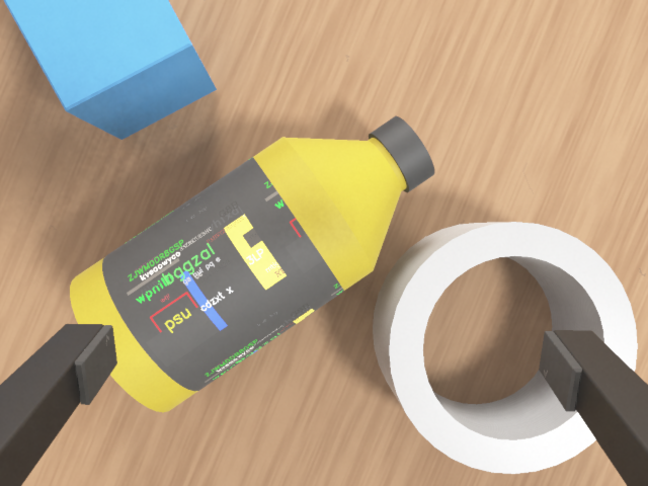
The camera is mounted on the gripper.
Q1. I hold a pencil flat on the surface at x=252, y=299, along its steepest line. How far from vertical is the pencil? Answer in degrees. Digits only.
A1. 67

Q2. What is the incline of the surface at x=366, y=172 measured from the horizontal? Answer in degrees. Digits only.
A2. 36

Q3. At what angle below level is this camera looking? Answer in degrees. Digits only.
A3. 86

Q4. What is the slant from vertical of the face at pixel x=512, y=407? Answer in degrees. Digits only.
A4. 0

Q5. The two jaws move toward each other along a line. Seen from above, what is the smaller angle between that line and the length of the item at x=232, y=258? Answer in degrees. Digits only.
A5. 35

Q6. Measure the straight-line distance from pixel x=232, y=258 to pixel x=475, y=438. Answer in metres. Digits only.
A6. 0.124

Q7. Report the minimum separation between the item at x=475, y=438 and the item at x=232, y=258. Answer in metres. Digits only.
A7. 0.013

